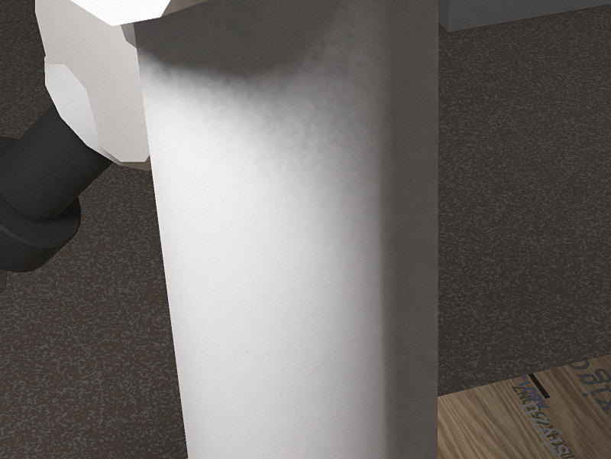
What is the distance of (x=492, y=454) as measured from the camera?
2.820ft

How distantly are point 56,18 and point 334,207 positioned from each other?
0.316 m

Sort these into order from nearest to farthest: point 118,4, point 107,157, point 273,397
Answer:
point 118,4 → point 273,397 → point 107,157

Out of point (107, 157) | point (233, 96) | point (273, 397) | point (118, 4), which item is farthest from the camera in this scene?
point (107, 157)

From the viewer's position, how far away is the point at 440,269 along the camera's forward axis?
7.601 feet

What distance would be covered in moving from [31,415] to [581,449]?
51.76 inches

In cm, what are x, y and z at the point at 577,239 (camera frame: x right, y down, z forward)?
(47.2, 1.8, 238.2)

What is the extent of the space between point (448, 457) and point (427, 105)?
0.531 m

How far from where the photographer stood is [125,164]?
653 millimetres

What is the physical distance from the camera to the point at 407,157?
0.358 metres

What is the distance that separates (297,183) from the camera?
34.5cm

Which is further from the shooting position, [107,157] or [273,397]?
[107,157]

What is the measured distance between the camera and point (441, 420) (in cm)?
88.6

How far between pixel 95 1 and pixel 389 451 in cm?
16.2

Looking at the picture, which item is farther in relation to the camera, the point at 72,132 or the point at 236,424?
the point at 72,132

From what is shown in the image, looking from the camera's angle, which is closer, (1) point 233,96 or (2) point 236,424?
(1) point 233,96

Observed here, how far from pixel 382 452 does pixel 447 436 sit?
1.584ft

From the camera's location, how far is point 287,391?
0.381m

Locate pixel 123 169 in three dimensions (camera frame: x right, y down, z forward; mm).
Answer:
(-346, -114, 2599)

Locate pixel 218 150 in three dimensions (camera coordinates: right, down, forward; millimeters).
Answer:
(-22, -20, 345)

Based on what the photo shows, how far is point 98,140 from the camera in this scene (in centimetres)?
64.0

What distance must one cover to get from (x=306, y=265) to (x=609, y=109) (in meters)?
2.484

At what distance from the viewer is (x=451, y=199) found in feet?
8.183
